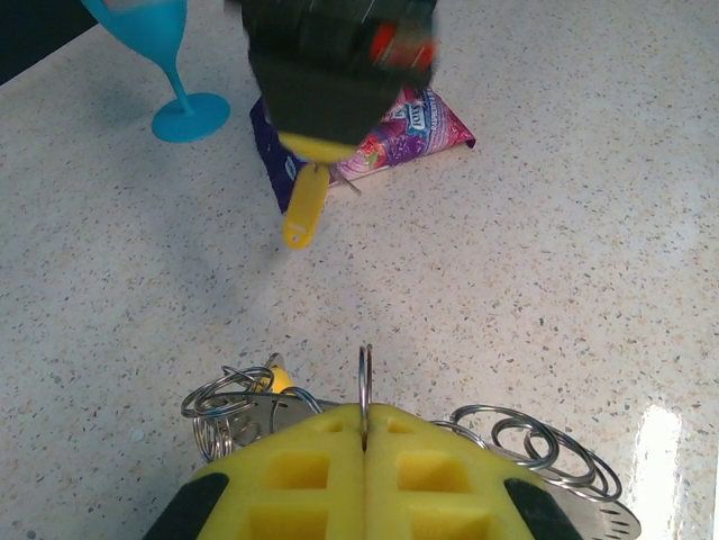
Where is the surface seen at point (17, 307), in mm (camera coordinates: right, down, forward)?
(-242, 27, 306)

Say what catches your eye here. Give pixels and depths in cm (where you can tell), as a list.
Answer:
- keyring [522, 442]
- table [584, 225]: 30.4 cm

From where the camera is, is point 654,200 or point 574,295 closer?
point 574,295

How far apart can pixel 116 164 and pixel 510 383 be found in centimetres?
36.9

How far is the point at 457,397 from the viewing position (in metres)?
0.244

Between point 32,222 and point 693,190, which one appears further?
point 32,222

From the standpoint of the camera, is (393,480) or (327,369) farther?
(327,369)

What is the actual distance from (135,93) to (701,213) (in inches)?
20.28

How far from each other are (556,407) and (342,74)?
201 millimetres

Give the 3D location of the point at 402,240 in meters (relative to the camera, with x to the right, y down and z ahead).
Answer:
(0.031, -0.021, 0.311)

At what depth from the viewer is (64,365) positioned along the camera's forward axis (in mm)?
277

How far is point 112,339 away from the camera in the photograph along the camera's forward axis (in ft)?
0.933

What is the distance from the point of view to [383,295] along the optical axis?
287mm

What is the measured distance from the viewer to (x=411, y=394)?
0.811 feet

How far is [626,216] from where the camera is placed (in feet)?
1.002

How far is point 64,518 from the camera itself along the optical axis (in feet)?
0.740

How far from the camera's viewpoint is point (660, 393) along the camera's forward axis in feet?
0.771

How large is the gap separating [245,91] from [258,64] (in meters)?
0.317
